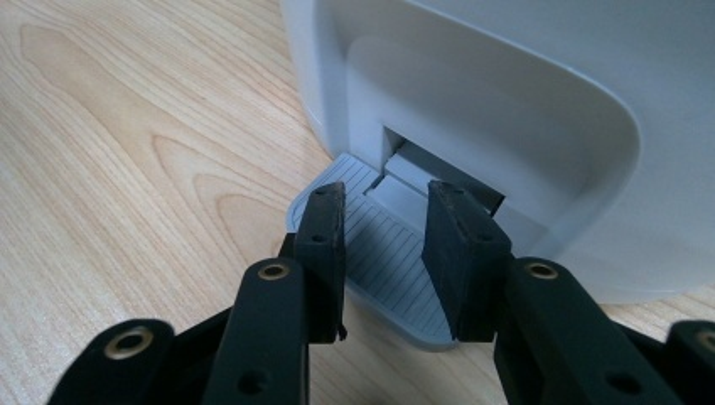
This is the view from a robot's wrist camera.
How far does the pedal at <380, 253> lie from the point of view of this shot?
0.098 m
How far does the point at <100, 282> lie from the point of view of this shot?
0.118 m
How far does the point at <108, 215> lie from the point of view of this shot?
0.132 m
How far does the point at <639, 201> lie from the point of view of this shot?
0.067 m
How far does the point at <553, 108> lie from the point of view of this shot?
0.068 m
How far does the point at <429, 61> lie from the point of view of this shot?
0.081 m
